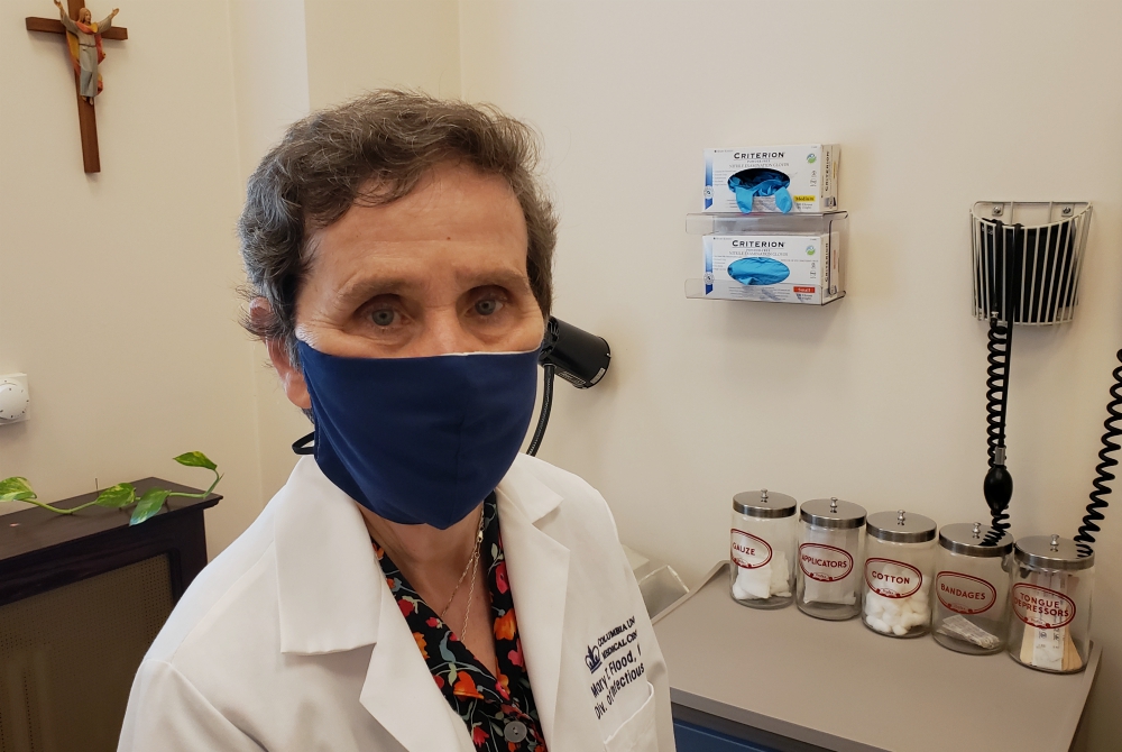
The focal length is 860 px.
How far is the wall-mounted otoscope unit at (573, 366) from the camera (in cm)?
178.3
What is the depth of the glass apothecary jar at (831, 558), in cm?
154.1
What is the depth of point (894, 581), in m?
1.469
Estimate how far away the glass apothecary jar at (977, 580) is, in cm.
142.8
